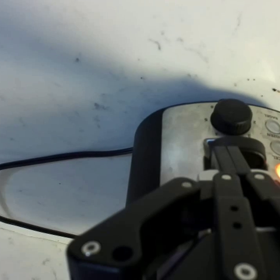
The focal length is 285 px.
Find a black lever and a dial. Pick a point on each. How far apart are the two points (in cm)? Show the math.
Black lever: at (255, 145), depth ≈ 19.0 cm
Dial: at (231, 116), depth ≈ 19.2 cm
Offset in the image plane ≈ 2.5 cm
Depth offset = 19.2 − 19.0 = 0.2 cm
Straight-line distance = √(offset in the image plane² + depth offset²) = √(2.5² + 0.2²) = 2.5 cm
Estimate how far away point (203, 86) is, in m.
0.233
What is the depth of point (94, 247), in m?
0.085
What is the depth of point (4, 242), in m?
0.441
